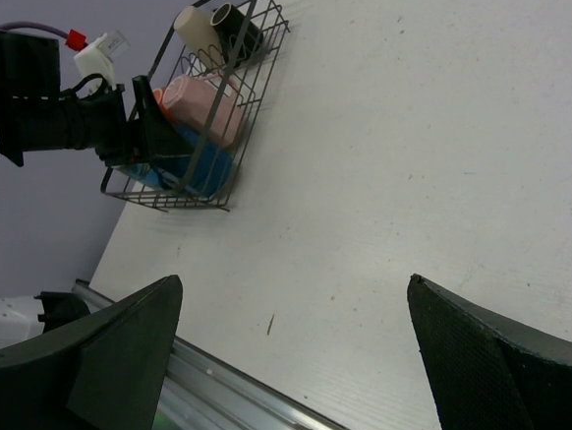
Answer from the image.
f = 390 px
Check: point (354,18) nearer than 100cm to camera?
Yes.
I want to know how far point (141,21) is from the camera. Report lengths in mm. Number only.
871
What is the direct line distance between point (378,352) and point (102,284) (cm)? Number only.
60.3
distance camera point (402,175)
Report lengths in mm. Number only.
433
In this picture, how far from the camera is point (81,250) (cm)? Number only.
83.0
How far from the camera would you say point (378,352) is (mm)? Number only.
372
